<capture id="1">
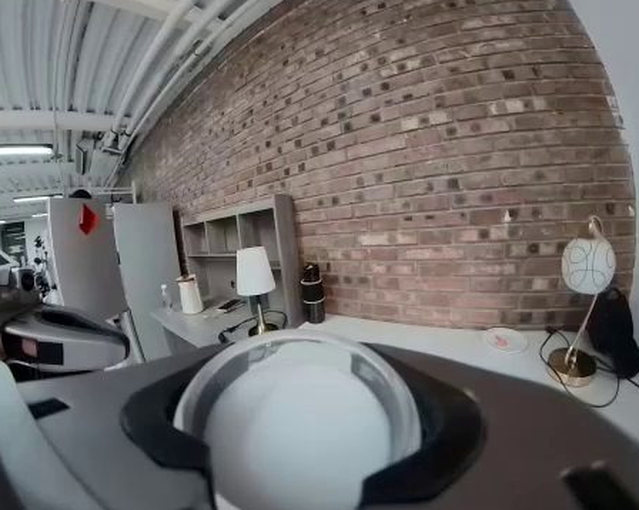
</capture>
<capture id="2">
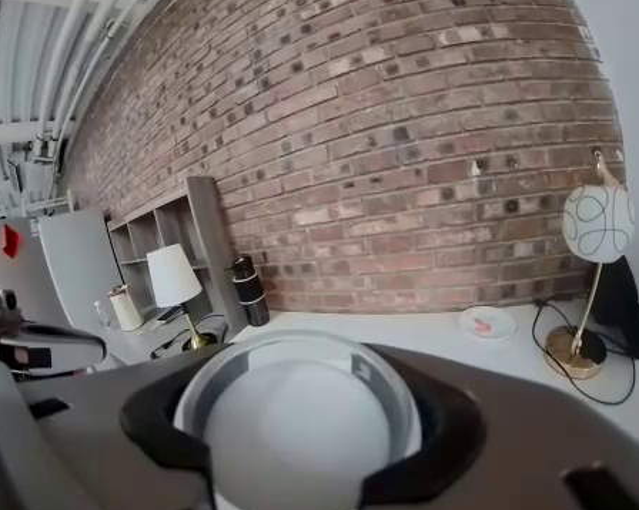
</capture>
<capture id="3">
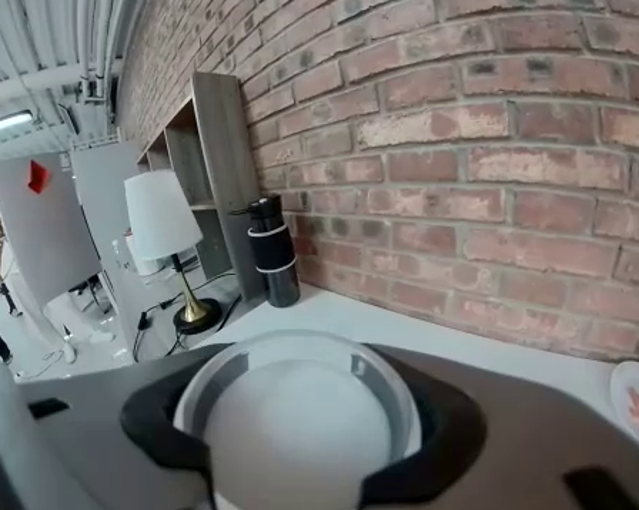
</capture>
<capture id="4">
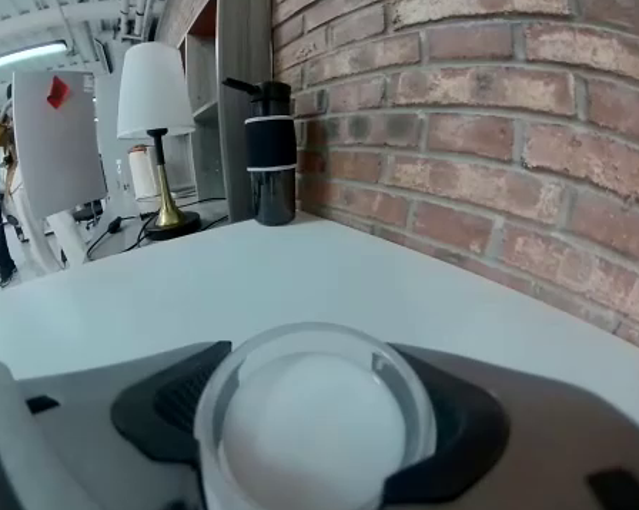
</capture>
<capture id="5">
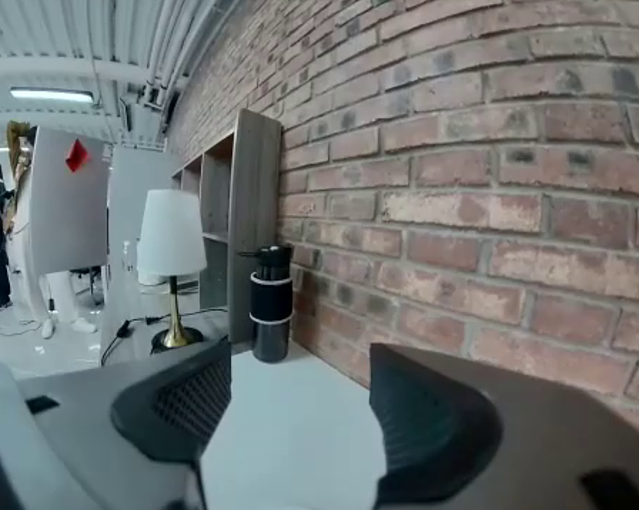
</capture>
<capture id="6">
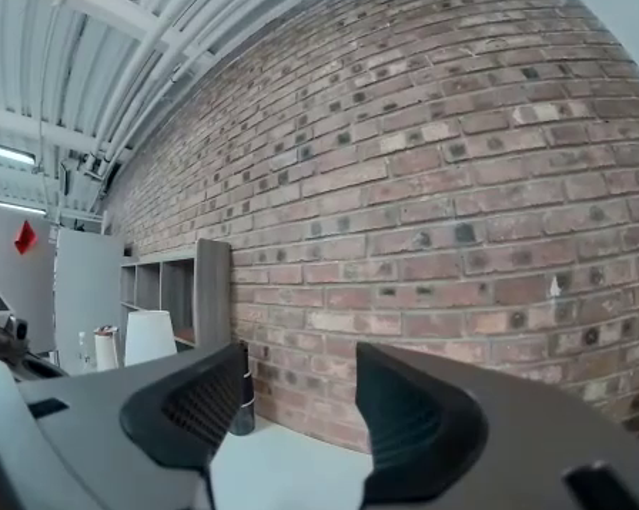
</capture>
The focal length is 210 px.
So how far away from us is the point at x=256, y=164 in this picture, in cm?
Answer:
69.1 cm
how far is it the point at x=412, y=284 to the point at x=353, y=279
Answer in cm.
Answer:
13.3 cm
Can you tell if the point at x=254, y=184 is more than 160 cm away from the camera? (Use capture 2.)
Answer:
no
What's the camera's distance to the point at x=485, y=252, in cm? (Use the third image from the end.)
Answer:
24.4 cm
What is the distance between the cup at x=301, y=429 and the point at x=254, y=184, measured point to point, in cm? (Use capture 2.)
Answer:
73.6 cm
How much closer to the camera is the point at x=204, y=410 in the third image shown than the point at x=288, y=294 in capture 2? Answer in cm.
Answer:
72.5 cm
